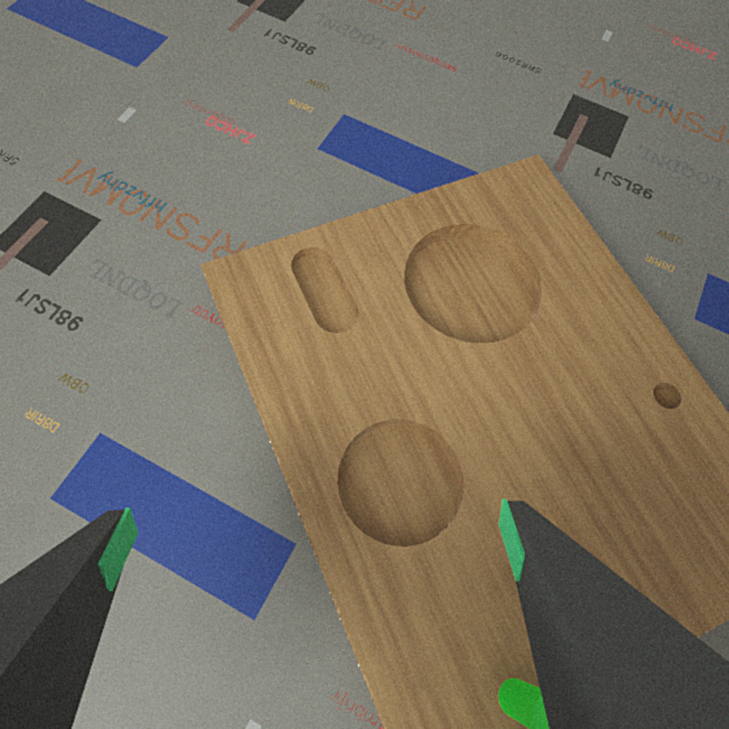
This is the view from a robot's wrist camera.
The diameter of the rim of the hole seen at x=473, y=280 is 5.1 centimetres.
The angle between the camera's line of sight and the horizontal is 66 degrees.
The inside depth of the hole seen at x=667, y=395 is 0.8 centimetres.
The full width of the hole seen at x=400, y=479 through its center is 3.9 centimetres.
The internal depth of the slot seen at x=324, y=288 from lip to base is 0.5 centimetres.
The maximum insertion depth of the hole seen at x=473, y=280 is 0.9 centimetres.
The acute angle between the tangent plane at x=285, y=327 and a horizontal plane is 0 degrees.
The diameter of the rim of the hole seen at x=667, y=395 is 1.0 centimetres.
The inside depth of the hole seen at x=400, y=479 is 0.7 centimetres.
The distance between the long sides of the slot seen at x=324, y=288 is 1.6 centimetres.
